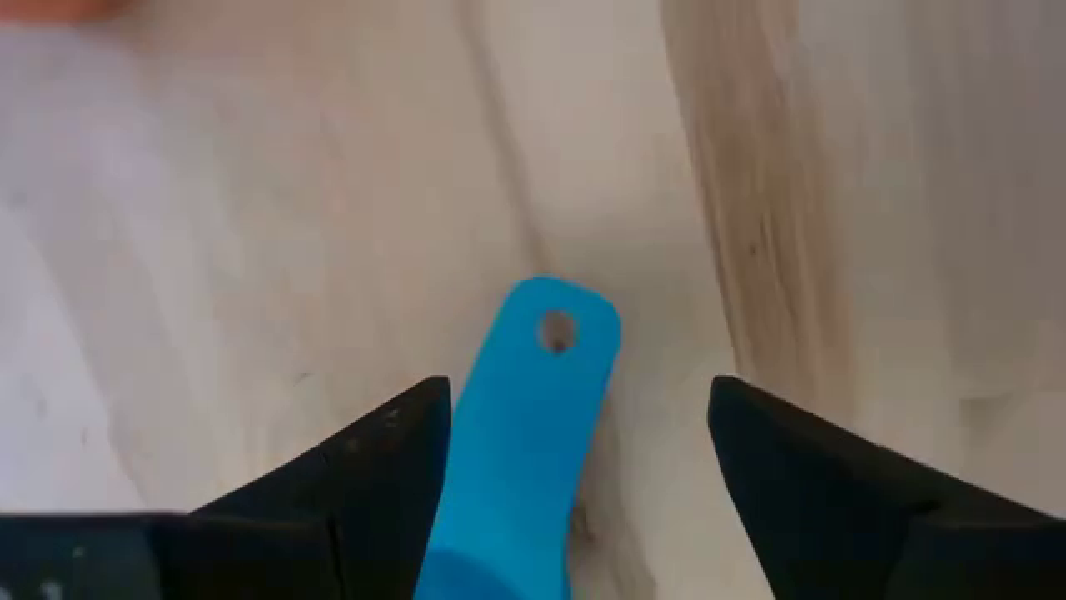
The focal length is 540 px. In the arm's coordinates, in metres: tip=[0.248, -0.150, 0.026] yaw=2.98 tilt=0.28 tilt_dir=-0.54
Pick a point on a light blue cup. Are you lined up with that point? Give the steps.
Light blue cup: pixel (525, 437)
Where the gripper would land: (599, 370)
Gap right in the picture ~ -0.016 m
Gap up in the picture ~ -0.016 m
Picture right, in the arm's axes = (cos(yaw), sin(yaw)) = (cos(2.98), sin(2.98)) = (-0.987, 0.161)
Picture up, in the arm's axes = (-sin(yaw), cos(yaw)) = (-0.161, -0.987)
Move = gap right * picture right + gap up * picture up = -0.016 * (-0.987, 0.161) + (-0.016) * (-0.161, -0.987) = (0.018, 0.013) m
Goal = tip + move = (0.248, -0.150) + (0.018, 0.013) = (0.266, -0.137) m
Distance to move = sqrt(0.018**2 + 0.013**2) = 0.022 m
Lined up (within 0.02 m)? 0.022 >= 0.02, so no
